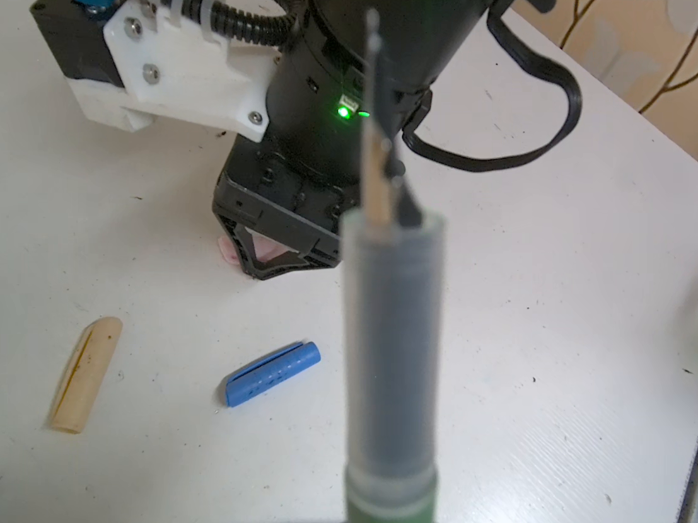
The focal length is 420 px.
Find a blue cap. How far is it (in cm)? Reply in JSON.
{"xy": [296, 357], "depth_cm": 25.1}
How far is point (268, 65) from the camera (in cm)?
18.8
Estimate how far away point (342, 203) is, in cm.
19.6
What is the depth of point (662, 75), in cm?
53.9
